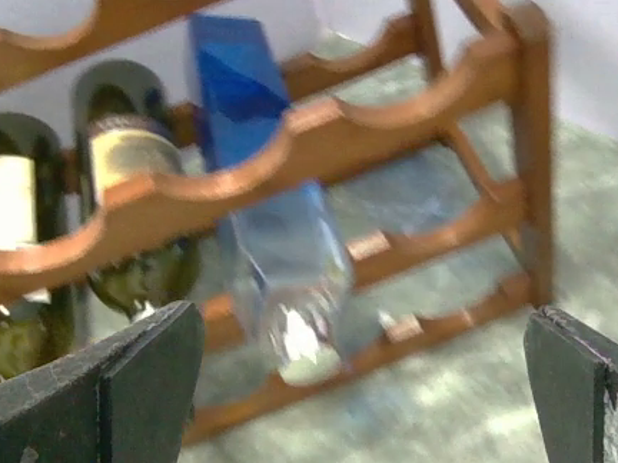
Query: After going 10 centimeters forward, am I still short of the wine rack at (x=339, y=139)? Answer yes or no.
Result: Yes.
Query: How long is a straight line from the fingertips to the labelled bottle at (x=120, y=110)? [centimeters] Digits only.
Result: 37.8
Query: How far forward of the tool tip is the gold-labelled bottle at (x=7, y=196), along the tool axis? [centimeters] Digits only.
Result: 21.8
Query: Sideways move to line up with the gold-labelled bottle at (x=7, y=196), please. [centimeters]
Result: left 25.9
